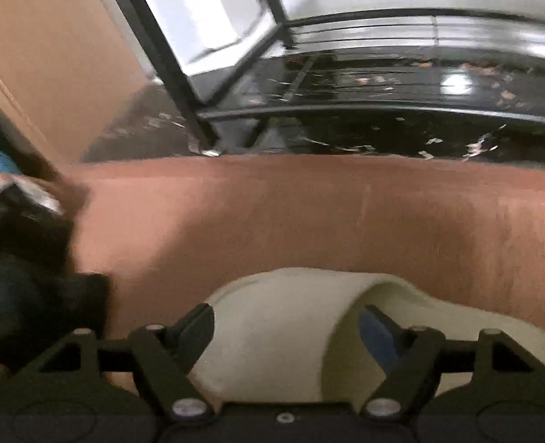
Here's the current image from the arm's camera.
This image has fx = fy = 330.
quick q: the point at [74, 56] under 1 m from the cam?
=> yes
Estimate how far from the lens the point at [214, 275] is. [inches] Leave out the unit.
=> 10.7
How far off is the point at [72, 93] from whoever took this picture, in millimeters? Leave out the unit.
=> 532
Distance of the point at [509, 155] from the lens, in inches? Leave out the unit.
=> 9.6
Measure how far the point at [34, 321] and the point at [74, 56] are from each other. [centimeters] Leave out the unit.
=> 52.7
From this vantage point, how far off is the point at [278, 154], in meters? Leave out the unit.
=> 0.344
